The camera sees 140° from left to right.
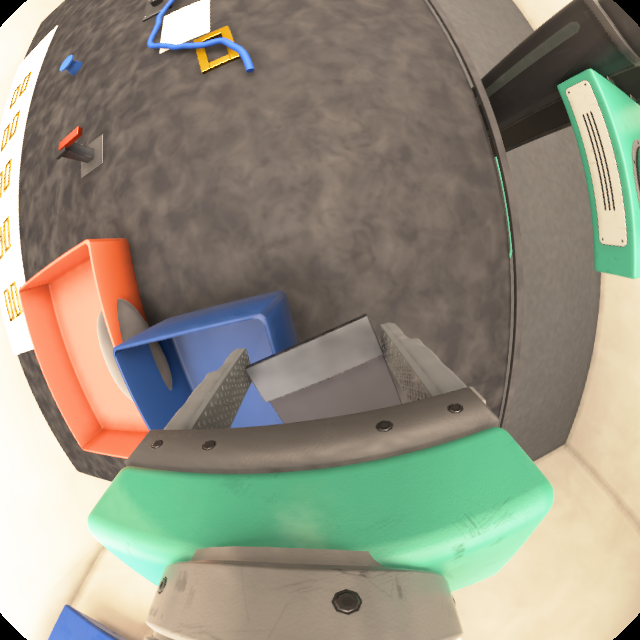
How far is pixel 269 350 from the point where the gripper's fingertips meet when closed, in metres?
0.192

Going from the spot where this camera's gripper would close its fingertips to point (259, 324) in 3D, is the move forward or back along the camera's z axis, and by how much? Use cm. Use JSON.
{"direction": "forward", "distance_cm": 16.9}

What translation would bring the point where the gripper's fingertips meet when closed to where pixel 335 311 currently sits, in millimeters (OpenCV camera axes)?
(25, -34, 168)

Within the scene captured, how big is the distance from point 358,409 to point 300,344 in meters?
0.069

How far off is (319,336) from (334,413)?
0.214 feet

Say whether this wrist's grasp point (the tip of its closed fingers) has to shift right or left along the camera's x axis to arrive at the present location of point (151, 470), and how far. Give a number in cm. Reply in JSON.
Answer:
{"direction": "left", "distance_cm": 4.4}

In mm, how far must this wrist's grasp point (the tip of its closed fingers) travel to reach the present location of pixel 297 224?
202

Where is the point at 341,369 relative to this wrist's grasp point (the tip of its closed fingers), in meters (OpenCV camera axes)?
(0.018, 0.010, -0.013)

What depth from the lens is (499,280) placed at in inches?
13.21

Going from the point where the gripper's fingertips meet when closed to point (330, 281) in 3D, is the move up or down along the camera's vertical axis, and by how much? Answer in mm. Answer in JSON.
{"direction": "up", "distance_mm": 73}

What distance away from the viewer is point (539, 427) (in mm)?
1336

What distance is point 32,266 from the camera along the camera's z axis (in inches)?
12.95

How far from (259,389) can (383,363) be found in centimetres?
8.9

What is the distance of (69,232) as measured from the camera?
315 mm

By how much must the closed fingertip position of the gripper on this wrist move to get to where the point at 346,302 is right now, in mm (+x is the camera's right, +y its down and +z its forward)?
(39, -46, 164)

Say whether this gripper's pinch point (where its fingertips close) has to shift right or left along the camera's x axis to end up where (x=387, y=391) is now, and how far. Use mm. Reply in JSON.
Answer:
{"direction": "right", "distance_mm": 54}

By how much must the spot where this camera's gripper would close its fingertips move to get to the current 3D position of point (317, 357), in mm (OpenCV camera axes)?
(2, 2, -16)

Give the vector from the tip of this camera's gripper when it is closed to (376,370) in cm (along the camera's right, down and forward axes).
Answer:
(4.4, 1.3, -0.6)

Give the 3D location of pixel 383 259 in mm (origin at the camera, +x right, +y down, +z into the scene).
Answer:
(84, -80, 333)

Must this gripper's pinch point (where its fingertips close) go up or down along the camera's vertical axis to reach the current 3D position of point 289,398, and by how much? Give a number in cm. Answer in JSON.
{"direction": "down", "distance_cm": 3.5}
